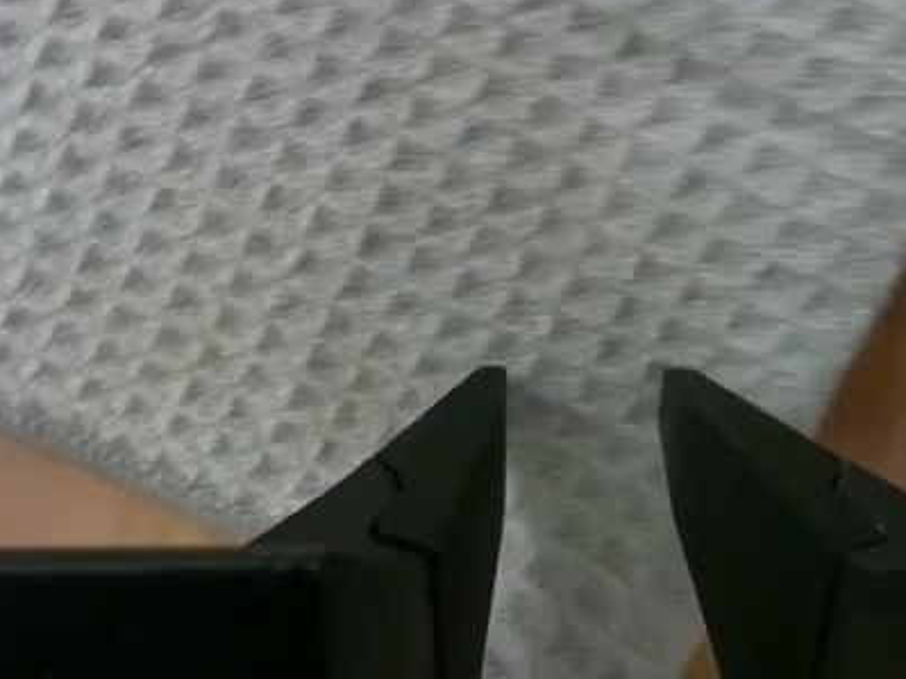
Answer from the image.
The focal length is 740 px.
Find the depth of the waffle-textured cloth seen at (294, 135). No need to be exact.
4 inches
